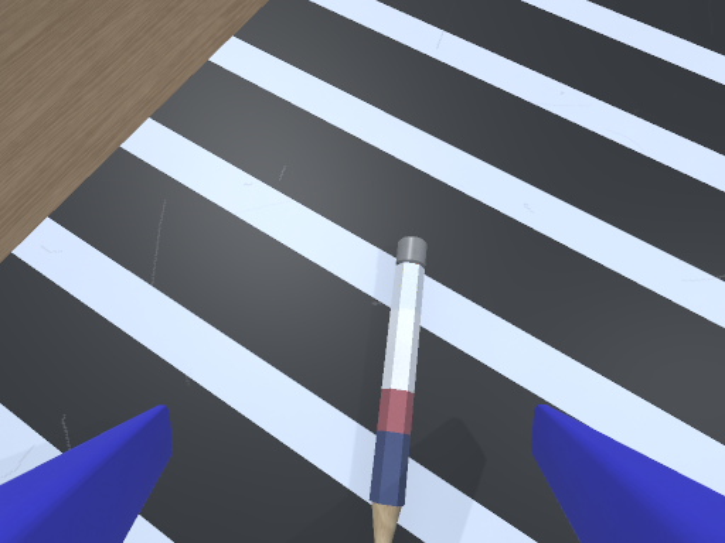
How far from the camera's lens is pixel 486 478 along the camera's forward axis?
13.7 centimetres

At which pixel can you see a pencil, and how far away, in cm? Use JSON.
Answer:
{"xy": [398, 390], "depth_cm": 13.7}

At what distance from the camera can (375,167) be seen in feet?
0.589

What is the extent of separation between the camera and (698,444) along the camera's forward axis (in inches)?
5.56

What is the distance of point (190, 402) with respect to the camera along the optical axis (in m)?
0.144

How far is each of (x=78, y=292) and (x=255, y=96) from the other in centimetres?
10.8

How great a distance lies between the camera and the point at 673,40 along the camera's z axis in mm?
208

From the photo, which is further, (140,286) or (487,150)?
(487,150)

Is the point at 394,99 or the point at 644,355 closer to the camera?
the point at 644,355

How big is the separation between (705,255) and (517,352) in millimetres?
87

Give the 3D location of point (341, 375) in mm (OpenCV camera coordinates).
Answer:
(-7, 36, 148)

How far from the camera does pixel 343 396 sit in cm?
14.6

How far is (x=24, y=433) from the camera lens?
0.460ft

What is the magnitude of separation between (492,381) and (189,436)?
0.103 metres

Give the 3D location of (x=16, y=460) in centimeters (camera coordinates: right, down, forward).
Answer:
(-11.0, 6.0, 13.7)

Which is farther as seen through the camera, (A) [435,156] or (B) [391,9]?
(B) [391,9]

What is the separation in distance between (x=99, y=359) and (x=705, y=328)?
215mm

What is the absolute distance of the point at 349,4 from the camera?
0.704ft
